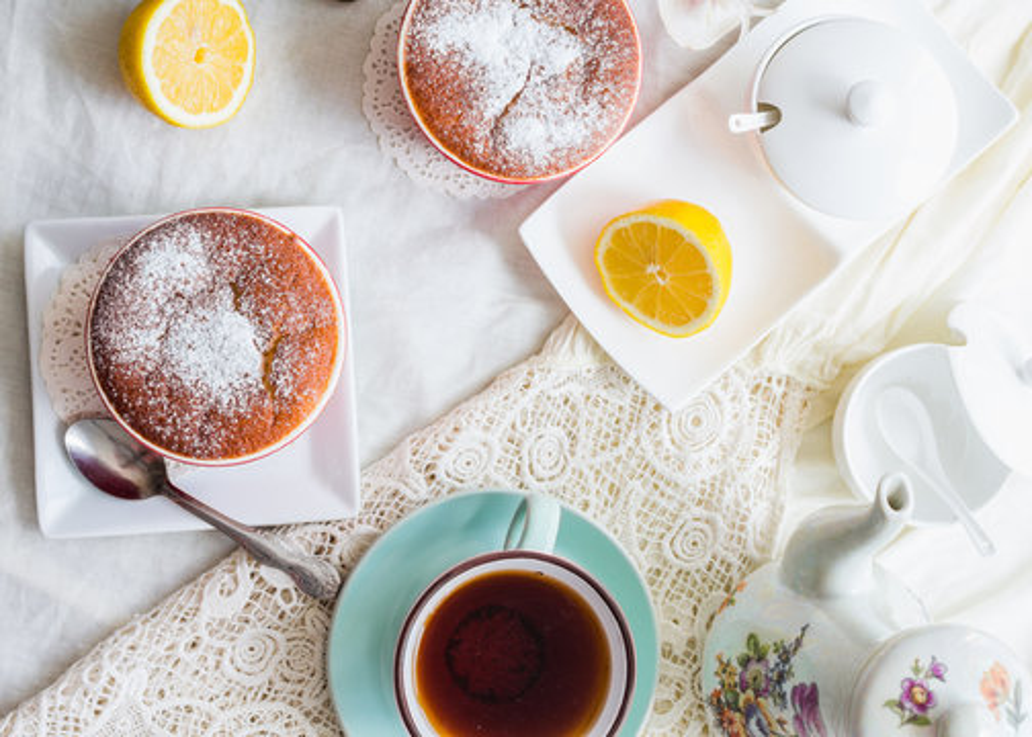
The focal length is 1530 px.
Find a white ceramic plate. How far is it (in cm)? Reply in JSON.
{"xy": [226, 490], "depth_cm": 68.6}
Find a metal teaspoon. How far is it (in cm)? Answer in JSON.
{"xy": [152, 480], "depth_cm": 67.5}
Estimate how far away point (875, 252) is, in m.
0.726
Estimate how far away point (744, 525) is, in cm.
70.9
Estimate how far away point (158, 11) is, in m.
0.661
